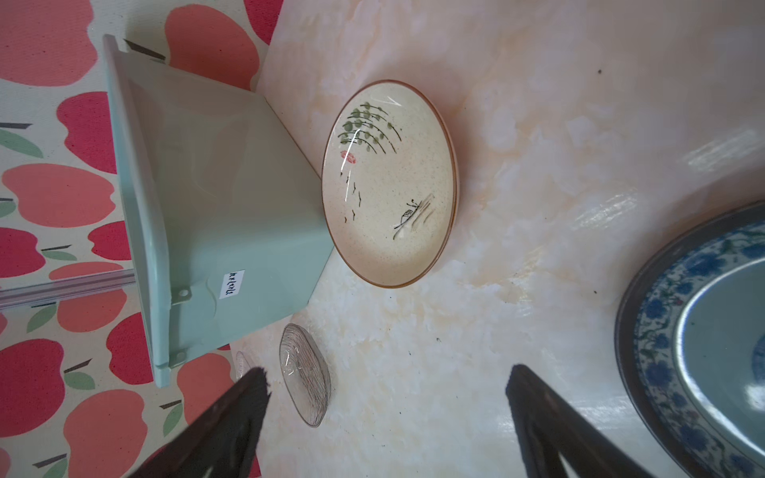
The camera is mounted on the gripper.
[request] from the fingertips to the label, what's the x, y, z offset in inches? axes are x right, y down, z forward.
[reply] -6.2, 0.0, 7.0
